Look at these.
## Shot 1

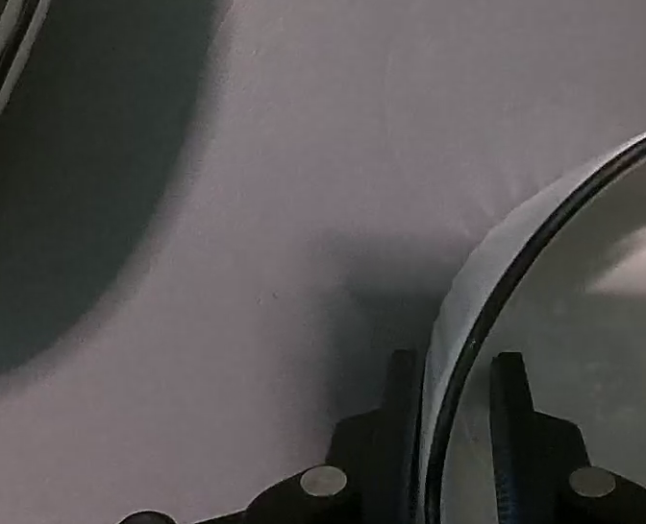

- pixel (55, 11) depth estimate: 12 centimetres
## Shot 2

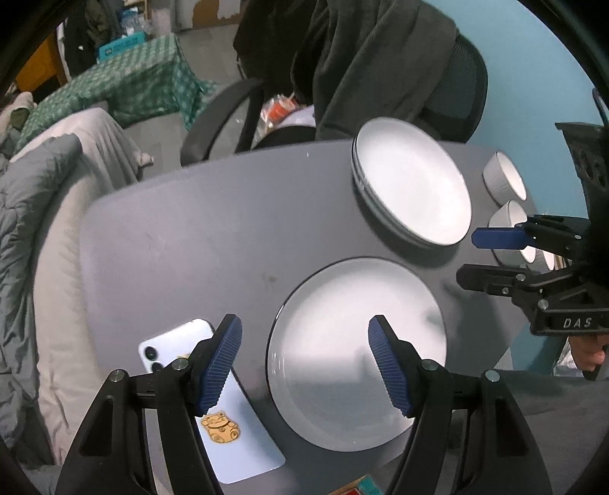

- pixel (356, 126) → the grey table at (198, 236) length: 46 centimetres
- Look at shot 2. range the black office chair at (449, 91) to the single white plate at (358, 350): 55 centimetres
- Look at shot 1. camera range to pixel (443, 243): 13 centimetres
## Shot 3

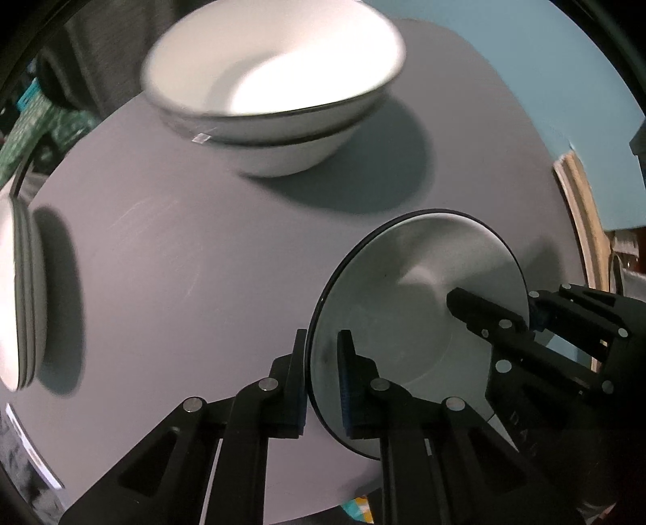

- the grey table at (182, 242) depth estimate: 13 centimetres
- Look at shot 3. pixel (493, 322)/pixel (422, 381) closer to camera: pixel (493, 322)
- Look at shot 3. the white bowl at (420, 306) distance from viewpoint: 13 centimetres
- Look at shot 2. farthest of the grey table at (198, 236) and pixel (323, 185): pixel (323, 185)
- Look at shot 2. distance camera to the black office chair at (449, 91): 34 centimetres
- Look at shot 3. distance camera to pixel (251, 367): 13 centimetres
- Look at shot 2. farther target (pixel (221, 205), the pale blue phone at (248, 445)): pixel (221, 205)
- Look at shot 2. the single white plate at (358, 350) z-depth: 19 centimetres
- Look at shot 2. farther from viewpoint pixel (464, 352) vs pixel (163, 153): pixel (163, 153)
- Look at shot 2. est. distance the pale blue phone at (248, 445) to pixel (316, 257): 17 centimetres
